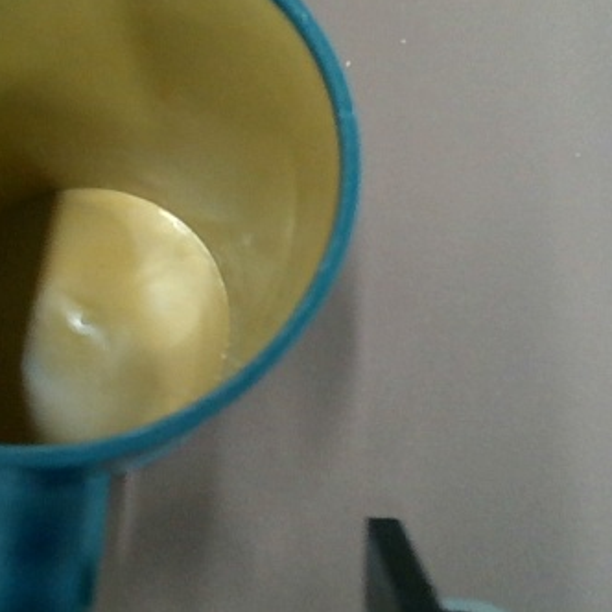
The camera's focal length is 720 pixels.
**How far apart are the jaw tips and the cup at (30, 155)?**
0.095 m

